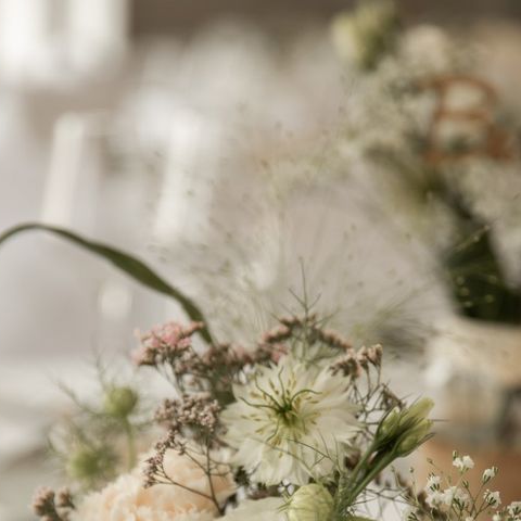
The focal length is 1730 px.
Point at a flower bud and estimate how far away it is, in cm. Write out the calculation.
Pixel: (89, 464)
Endpoints: (66, 468), (113, 459)
Apparent size = sqrt((113 - 66)^2 + (468 - 459)^2) = 48 px
Real size: about 1.8 cm
Depth = focal length * real size / apparent size = 1730 * 1.8 / 48 = 64.9 cm
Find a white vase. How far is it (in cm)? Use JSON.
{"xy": [511, 350], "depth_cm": 89.1}
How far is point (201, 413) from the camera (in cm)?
57.0
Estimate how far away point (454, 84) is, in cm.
90.9
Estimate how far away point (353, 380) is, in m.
0.58
